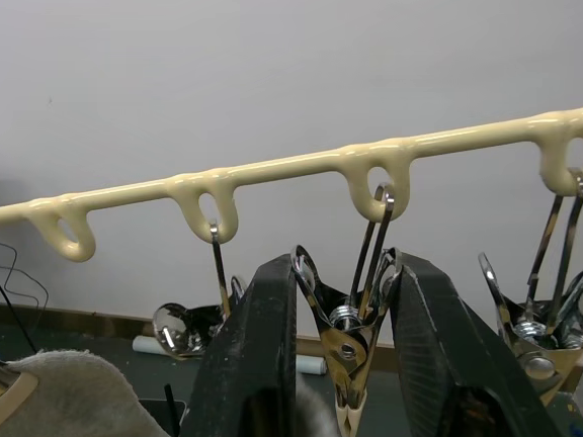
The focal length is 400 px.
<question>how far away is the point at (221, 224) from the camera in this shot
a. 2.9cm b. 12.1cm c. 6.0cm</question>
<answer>b</answer>
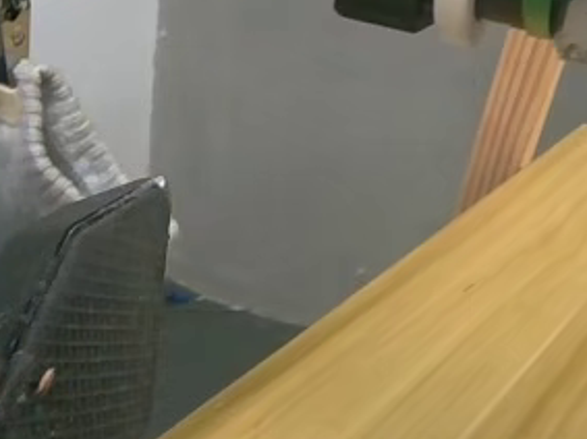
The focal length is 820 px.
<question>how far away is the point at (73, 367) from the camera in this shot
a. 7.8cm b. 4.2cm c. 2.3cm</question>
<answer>a</answer>
